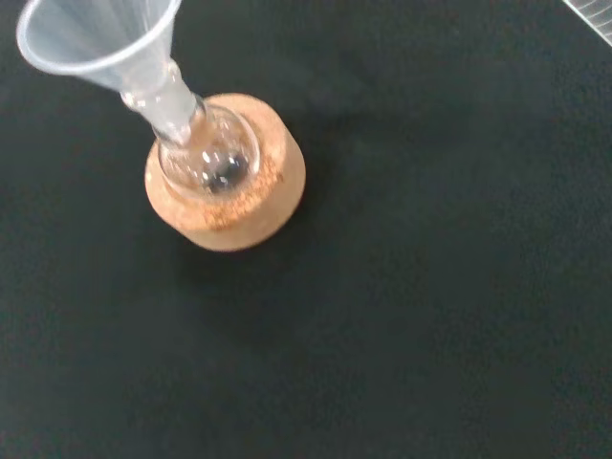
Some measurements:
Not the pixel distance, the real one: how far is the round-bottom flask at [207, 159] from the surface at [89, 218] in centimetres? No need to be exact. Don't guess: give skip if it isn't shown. About 11 cm.
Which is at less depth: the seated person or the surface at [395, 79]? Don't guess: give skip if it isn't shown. skip
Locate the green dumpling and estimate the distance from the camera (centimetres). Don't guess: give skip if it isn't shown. skip
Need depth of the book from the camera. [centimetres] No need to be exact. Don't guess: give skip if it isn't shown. skip
